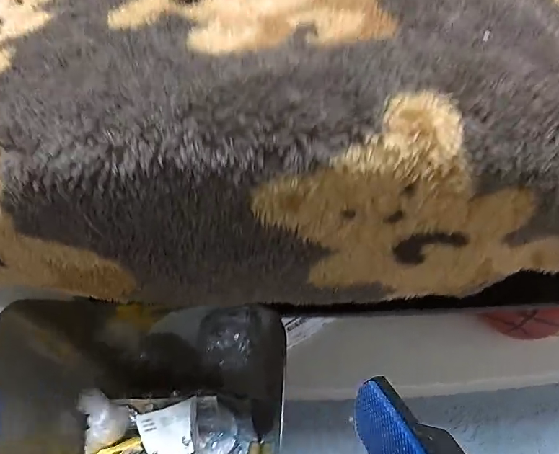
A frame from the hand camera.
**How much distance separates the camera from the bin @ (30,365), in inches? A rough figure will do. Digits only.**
11

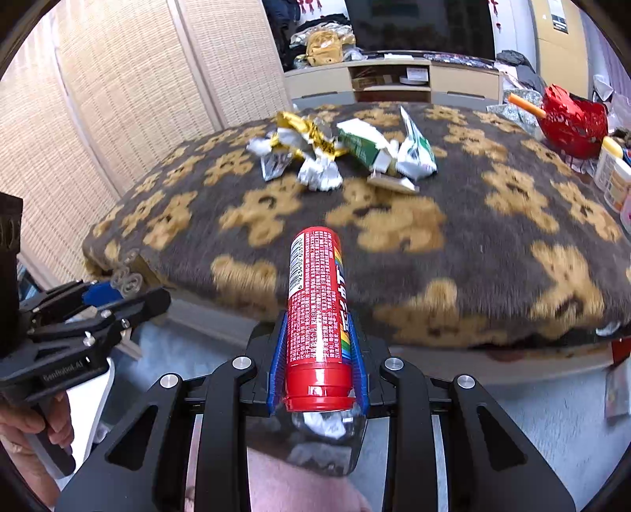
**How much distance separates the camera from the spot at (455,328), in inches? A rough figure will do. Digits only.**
7

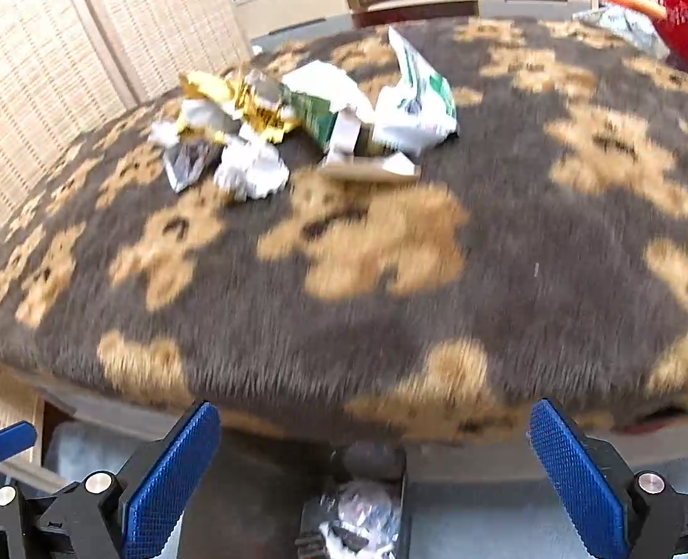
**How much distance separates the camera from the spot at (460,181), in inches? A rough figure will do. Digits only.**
8

